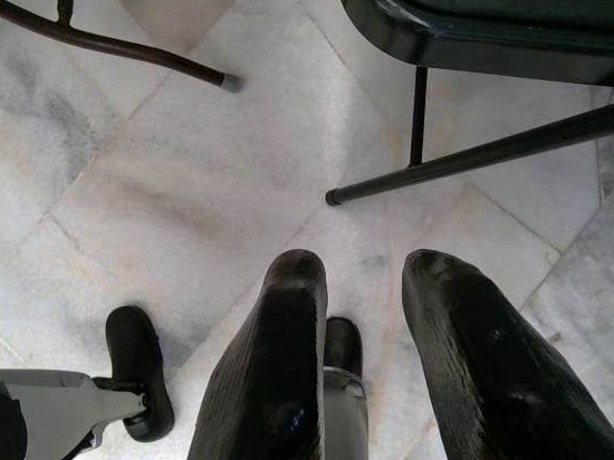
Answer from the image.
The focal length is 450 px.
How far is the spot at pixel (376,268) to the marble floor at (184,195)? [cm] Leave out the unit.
31

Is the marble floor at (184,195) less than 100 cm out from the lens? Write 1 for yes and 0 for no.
1

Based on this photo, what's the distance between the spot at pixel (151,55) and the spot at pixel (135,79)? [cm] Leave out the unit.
12

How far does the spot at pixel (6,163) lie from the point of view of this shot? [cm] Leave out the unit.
72

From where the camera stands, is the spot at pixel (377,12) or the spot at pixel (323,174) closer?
spot at pixel (377,12)

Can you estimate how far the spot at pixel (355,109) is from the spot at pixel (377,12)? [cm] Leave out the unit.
44

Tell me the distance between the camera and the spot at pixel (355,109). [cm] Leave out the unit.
69

